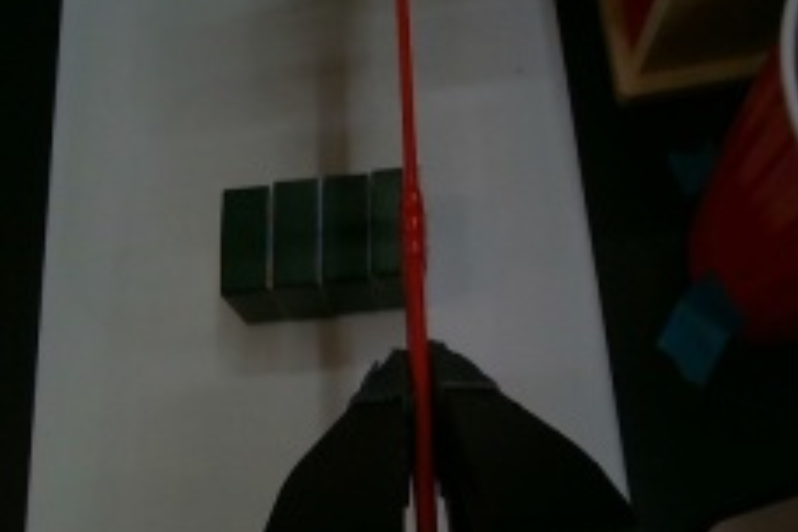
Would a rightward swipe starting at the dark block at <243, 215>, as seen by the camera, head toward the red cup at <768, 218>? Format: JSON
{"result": "yes"}
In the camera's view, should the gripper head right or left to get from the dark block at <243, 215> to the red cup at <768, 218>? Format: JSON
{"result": "right"}
